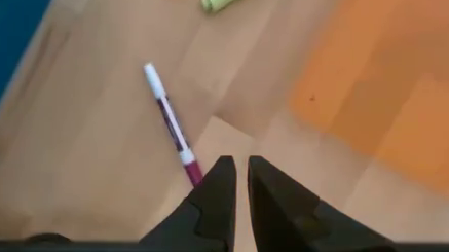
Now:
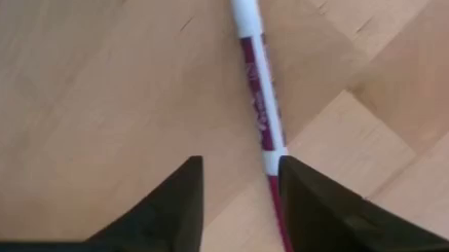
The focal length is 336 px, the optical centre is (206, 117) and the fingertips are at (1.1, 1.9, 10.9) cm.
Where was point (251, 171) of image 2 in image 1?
[176, 165]
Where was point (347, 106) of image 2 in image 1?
[217, 123]
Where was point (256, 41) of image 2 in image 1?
[163, 100]
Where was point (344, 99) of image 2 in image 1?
[214, 120]
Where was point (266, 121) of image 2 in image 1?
[176, 138]
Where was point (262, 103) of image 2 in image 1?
[172, 129]
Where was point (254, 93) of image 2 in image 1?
[167, 125]
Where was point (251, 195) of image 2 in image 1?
[181, 180]
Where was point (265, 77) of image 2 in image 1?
[171, 116]
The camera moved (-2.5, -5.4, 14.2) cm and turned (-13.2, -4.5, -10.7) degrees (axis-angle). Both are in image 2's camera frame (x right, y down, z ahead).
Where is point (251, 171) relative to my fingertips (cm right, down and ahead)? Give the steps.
In image 1: (176, 165)
Lens distortion: small
Corrected for the turn = (176, 165) rotated by (13.2, 4.5, 10.7) degrees = (201, 84)
Shift in y = 84 - 171 = -87 px
Pixels from centre = 84 - 117 = -33 px
Depth = (focal length · move down - pixels from centre · move ahead) / shift = (336 · (-5.4) - (-33) · 14.2) / (-87) = (-1814.4 - (-468.6)) / (-87) = -1345.8 / (-87) = 15.5 cm
Right of the camera = (x - centre x) · depth / focal length = (251 - 206) · 15.5 / 336 = 2.1 cm
Down from the camera = (y - centre y) · depth / focal length = (171 - 117) · 15.5 / 336 = 2.5 cm
From the fingertips = (right, down, depth) - fingertips = (2.1, 2.5, 15.5) - (1.1, 1.9, 10.9) = (1.0, 0.6, 4.6) cm
Would the fingertips close on that exact spot? no
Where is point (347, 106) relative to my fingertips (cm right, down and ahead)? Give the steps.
In image 1: (217, 123)
Lens distortion: small
Corrected for the turn = (217, 123) rotated by (13.2, 4.5, 10.7) degrees = (250, 49)
Shift in x = 250 - 347 = -97 px
Pixels from centre = 250 - 206 = 44 px
Depth = (focal length · move right - pixels from centre · move ahead) / shift = (336 · (-2.5) - 44 · 14.2) / (-97) = (-840 - 624.8) / (-97) = -1464.8 / (-97) = 15.1 cm
Right of the camera = (x - centre x) · depth / focal length = (347 - 206) · 15.1 / 336 = 6.3 cm
Down from the camera = (y - centre y) · depth / focal length = (106 - 117) · 15.1 / 336 = -0.5 cm
From the fingertips = (right, down, depth) - fingertips = (6.3, -0.5, 15.1) - (1.1, 1.9, 10.9) = (5.2, -2.4, 4.2) cm
Would the fingertips close on that exact spot? no
